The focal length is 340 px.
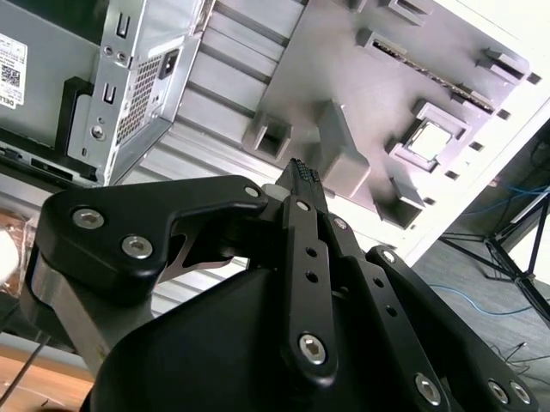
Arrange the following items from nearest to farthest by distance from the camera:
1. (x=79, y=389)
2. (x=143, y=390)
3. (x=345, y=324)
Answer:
1. (x=143, y=390)
2. (x=345, y=324)
3. (x=79, y=389)

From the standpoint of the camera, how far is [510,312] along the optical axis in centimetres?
171.1

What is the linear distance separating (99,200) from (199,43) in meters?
0.296

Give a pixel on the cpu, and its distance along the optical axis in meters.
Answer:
(426, 141), 0.351 meters

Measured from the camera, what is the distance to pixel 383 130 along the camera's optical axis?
36.2 cm

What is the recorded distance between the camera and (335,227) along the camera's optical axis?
12.6 centimetres

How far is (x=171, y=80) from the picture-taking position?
0.337 m

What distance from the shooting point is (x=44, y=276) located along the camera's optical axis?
78 mm

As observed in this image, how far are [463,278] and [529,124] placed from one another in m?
1.453

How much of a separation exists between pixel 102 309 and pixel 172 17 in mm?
201

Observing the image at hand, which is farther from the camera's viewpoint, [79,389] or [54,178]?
[79,389]

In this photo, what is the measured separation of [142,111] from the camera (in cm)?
29.5

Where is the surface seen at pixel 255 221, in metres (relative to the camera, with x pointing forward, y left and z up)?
(0.115, 0.006, -0.006)

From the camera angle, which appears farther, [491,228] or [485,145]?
[491,228]

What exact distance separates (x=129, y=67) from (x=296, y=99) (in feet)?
0.655

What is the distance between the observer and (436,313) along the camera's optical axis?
10.0cm

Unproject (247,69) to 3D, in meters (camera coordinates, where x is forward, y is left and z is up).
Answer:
(0.343, 0.027, 0.135)

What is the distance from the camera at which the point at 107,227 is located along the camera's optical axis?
2.99 inches
